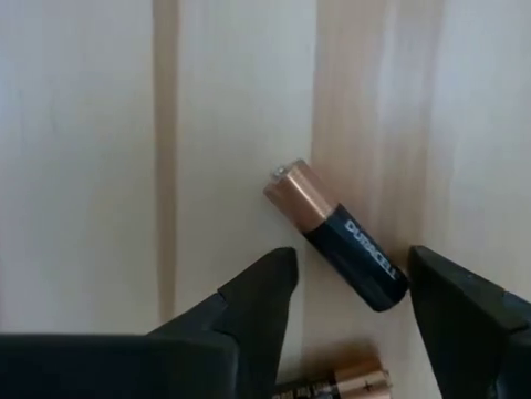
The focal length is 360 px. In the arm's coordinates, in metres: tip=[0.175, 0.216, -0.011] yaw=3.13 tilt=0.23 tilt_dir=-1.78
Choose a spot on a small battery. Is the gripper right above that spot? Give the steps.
Small battery: pixel (297, 190)
Where the gripper would land: (348, 261)
Error right in the image ~ -0.015 m
Error up in the image ~ 0.024 m
Image right, in the arm's axes = (cos(yaw), sin(yaw)) = (cos(3.13), sin(3.13)) = (-1.000, 0.012)
Image up, in the arm's axes = (-sin(yaw), cos(yaw)) = (-0.012, -1.000)
Move = error right * image right + error up * image up = -0.015 * (-1.000, 0.012) + 0.024 * (-0.012, -1.000) = (0.015, -0.024) m
Goal = tip + move = (0.175, 0.216) + (0.015, -0.024) = (0.190, 0.192) m
Distance to move = sqrt(0.015**2 + (-0.024)**2) = 0.028 m
Lined up (within 0.02 m)? 0.028 >= 0.02, so no
